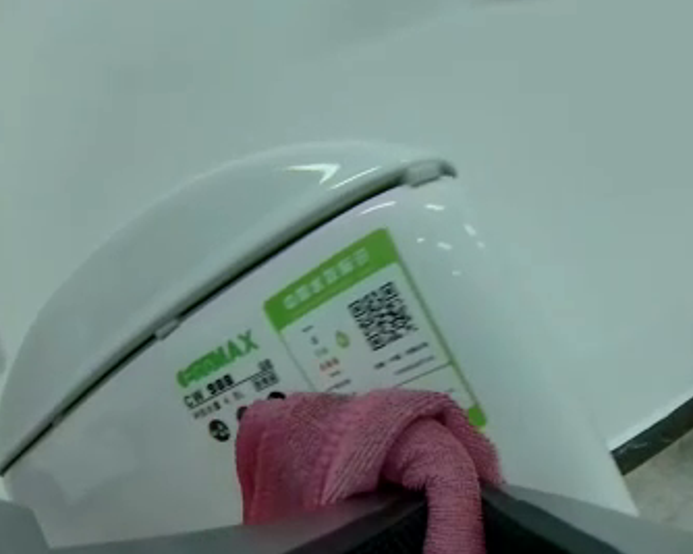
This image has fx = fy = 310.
> how far away is the pink cloth @ (411, 480) from the camera in this shot
Give it in mm. Answer in a sentence.
The depth is 83 mm.
> For this image, is the surface at (183, 171) less than 300 mm away from the camera? Return a boolean.
False
> The green-edged label @ (341, 324) — depth (mm)? Tell me briefly.
Around 98 mm.
